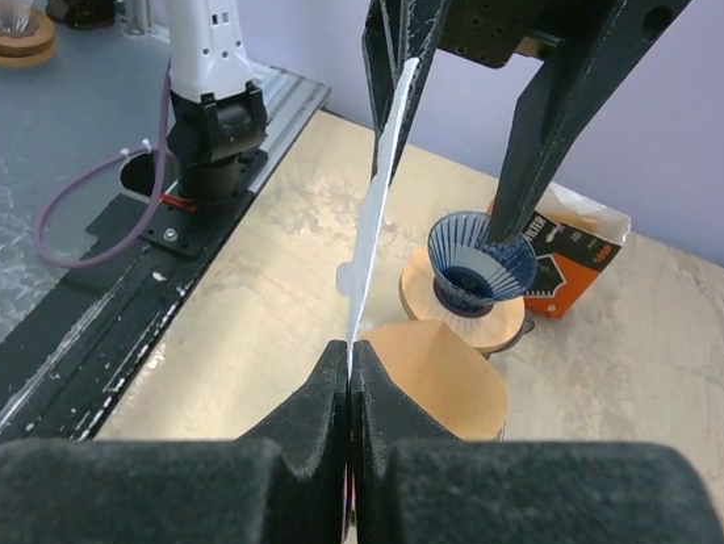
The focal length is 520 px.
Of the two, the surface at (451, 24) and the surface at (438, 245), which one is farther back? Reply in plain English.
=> The surface at (438, 245) lies farther out.
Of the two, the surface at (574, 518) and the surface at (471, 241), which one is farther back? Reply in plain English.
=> The surface at (471, 241) lies farther out.
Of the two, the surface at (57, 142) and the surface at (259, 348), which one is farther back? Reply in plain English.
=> The surface at (57, 142) lies farther out.
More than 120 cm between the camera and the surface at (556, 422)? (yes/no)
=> no
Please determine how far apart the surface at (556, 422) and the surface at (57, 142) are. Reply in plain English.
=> 64.4 cm or so.
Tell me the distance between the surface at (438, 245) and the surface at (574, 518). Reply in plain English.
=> I'd say 43.1 cm.
